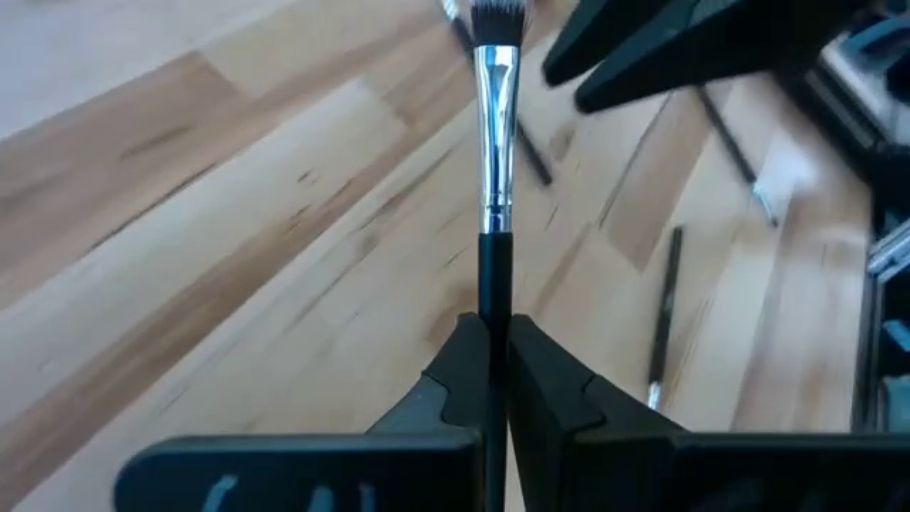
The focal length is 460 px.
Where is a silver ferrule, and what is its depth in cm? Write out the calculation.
Position in the image: (494, 57)
Opposite edges: (497, 46), (497, 232)
Size in the image = 232 - 46 = 186 px
True size ≈ 3.8 cm
Depth = focal length × true size / size in the image = 460 × 3.8 / 186 = 9.4 cm
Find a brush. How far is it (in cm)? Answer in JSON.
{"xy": [529, 148], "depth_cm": 24.7}
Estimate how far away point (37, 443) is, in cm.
12.5
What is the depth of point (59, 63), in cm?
15.8
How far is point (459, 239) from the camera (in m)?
0.21
